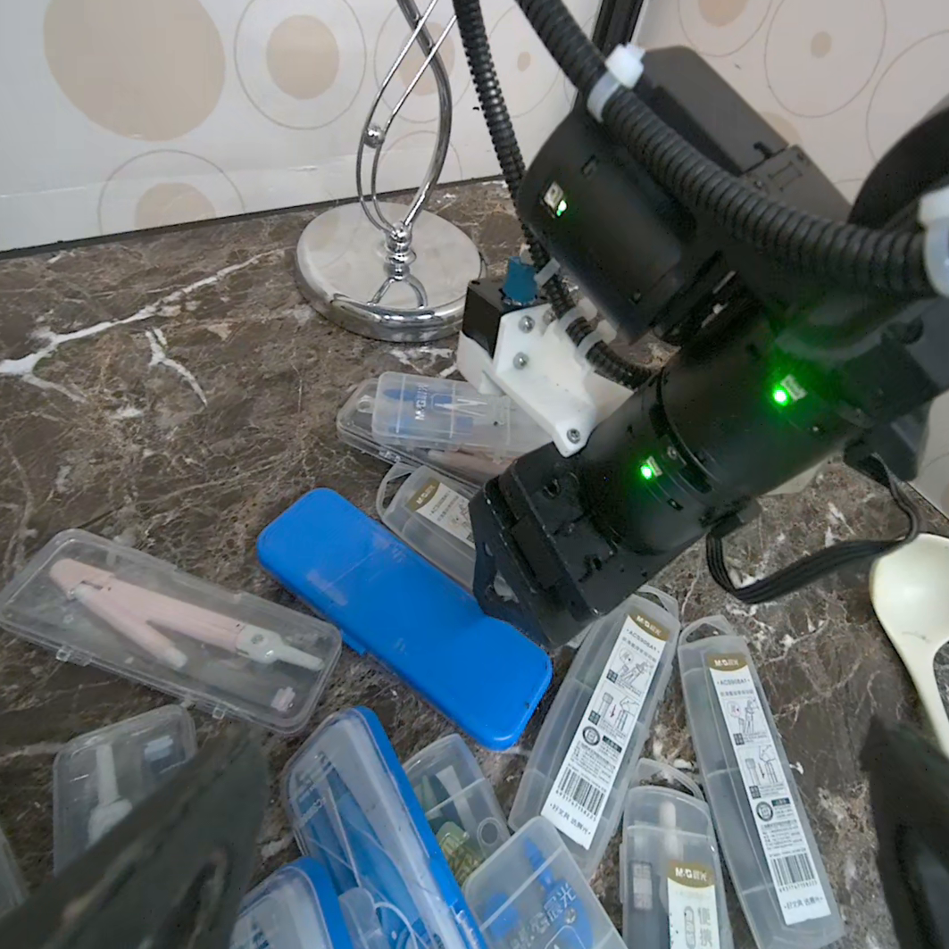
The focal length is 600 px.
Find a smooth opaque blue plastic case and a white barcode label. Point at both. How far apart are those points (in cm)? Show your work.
Smooth opaque blue plastic case: pixel (405, 615), depth ≈ 29.3 cm
White barcode label: pixel (762, 764), depth ≈ 29.6 cm
Offset across the image ≈ 18.9 cm
Depth offset = 29.6 - 29.3 = 0.3 cm
Straight-line distance = √(offset across the image² + depth offset²) = √(18.9² + 0.3²) = 18.9 cm
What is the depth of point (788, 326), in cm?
15.0
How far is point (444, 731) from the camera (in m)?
0.281
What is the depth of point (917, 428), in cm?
16.0
